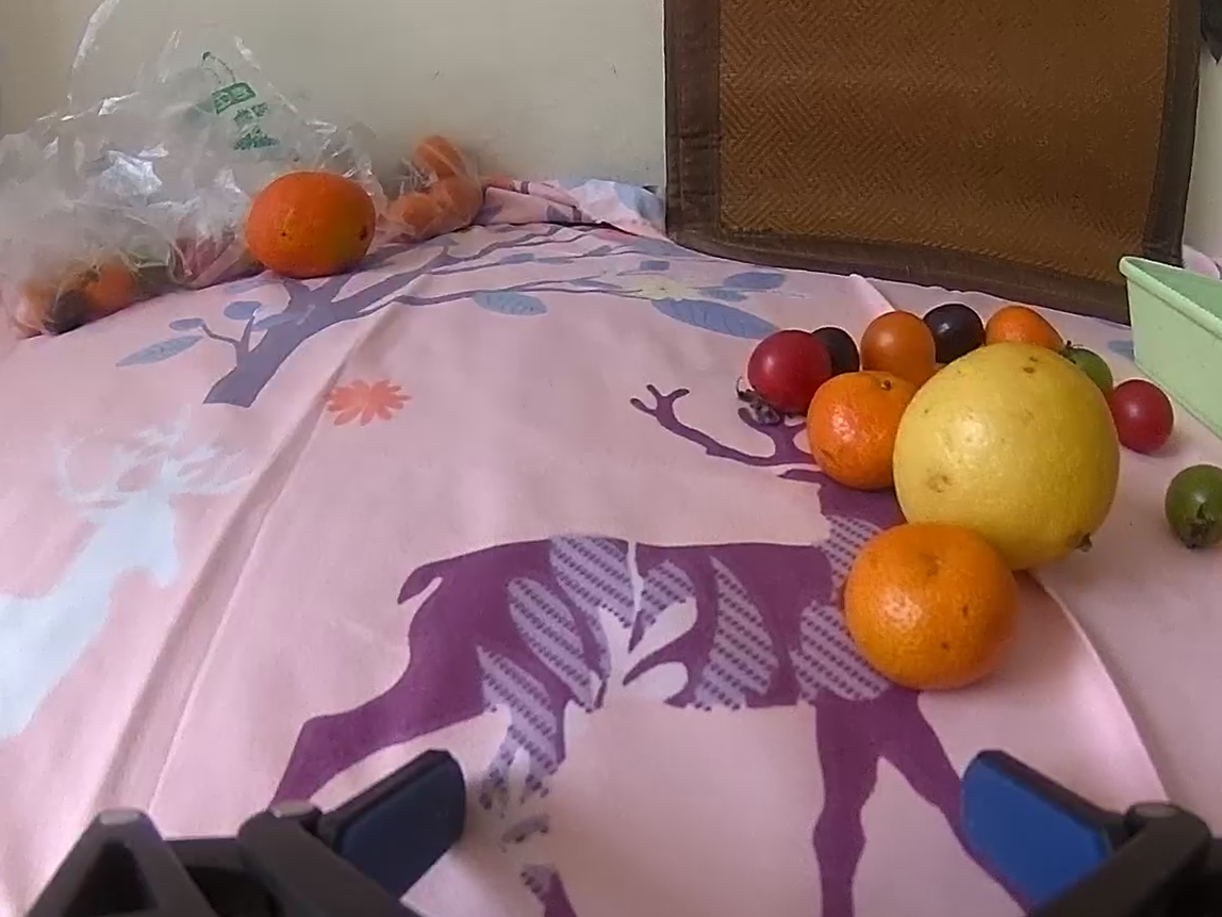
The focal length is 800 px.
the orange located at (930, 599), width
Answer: 40 millimetres.
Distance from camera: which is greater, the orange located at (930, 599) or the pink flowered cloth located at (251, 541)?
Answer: The pink flowered cloth.
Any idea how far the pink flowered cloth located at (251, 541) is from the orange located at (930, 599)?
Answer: 181 millimetres.
